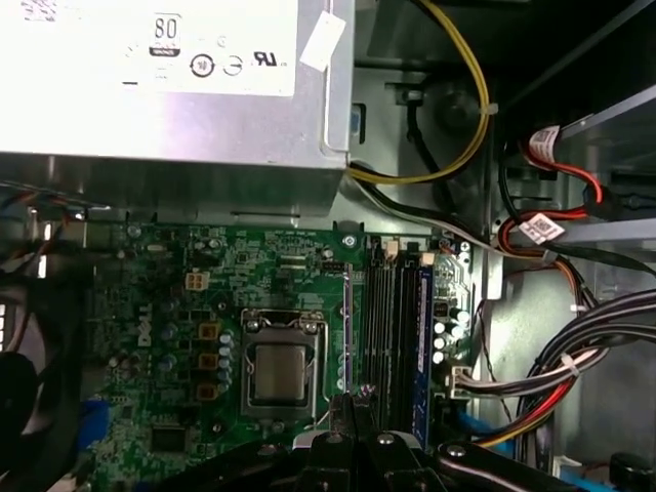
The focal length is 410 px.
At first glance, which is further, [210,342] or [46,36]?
[210,342]

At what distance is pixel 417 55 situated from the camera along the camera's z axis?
0.810ft

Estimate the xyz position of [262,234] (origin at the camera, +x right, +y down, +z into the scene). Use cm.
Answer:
(-4.0, -1.1, 25.3)

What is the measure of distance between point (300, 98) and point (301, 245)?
148 millimetres

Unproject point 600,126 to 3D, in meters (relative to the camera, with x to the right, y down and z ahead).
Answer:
(0.121, -0.055, 0.178)

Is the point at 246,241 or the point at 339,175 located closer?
the point at 339,175

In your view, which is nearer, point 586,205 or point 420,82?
point 586,205

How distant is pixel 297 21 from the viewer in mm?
111

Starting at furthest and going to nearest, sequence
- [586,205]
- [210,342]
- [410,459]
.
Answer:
[210,342]
[586,205]
[410,459]

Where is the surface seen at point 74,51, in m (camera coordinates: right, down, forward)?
(-0.068, -0.054, 0.108)

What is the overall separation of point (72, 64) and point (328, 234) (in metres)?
0.166

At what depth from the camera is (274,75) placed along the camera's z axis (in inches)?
4.35

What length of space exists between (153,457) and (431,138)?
0.268m

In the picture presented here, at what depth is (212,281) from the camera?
0.251 meters

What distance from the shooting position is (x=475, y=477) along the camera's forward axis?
9.0cm

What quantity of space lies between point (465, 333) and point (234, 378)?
0.482ft

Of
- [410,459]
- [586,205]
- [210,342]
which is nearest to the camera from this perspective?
[410,459]

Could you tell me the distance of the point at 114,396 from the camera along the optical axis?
0.814ft

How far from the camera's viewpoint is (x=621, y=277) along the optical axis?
0.694 feet

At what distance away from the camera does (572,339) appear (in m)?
0.208

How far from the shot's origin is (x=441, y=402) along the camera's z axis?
244 millimetres

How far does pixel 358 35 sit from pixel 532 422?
0.227 meters

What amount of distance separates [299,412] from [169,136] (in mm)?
191
